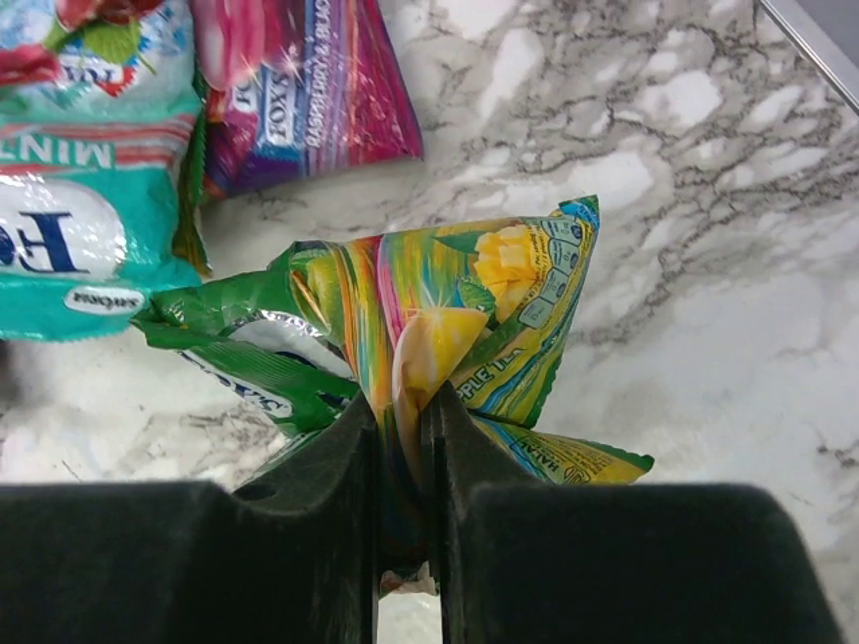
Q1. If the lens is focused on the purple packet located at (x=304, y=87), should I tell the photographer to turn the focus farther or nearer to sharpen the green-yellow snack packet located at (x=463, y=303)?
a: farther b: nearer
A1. b

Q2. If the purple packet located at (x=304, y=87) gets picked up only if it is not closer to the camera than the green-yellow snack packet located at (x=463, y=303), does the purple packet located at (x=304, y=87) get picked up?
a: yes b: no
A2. a

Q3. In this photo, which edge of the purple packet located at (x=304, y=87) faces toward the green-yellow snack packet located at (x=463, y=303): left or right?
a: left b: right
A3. b

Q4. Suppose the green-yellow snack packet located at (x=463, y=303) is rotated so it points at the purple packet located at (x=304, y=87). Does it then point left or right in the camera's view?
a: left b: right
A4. a

